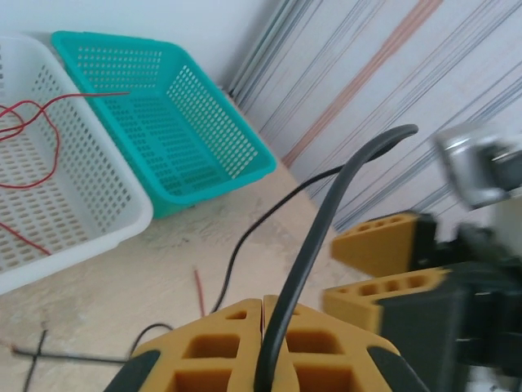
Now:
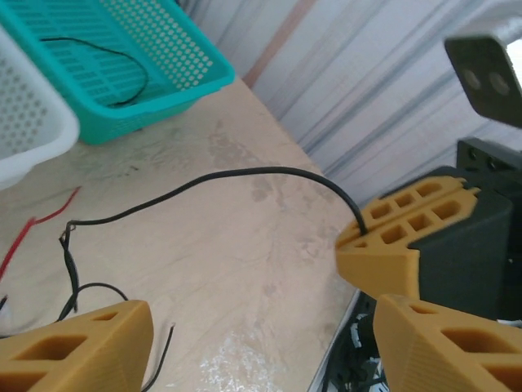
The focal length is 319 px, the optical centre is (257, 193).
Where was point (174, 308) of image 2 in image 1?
hidden
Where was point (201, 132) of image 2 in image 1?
[242, 209]
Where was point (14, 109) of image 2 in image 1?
[106, 193]
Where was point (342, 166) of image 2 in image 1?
hidden
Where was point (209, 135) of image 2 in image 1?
[249, 212]
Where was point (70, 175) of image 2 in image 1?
[135, 243]
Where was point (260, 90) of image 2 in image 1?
[296, 170]
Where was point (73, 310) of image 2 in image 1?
hidden
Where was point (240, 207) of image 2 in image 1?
[272, 280]
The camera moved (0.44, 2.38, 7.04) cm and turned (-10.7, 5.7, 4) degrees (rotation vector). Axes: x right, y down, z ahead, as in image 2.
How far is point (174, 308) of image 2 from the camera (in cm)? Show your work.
Same point in image 1: hidden, so can't triangulate
Depth by eye ≈ 36.9 cm
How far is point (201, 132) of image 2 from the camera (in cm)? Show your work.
Same point in image 1: (242, 209)
Lens distortion: small
Without the rotation = (242, 209) rotated by (10.7, -5.7, -4) degrees = (209, 151)
Shift in y = 151 - 132 = 19 px
Pixels from centre = 151 - 193 = -42 px
Depth = (focal length * move down - pixels from centre * move ahead) / shift = (319 * 2.38 - (-42) * 7.04) / 19 = (759.22 - (-295.68)) / 19 = 1054.9 / 19 = 55.5 cm
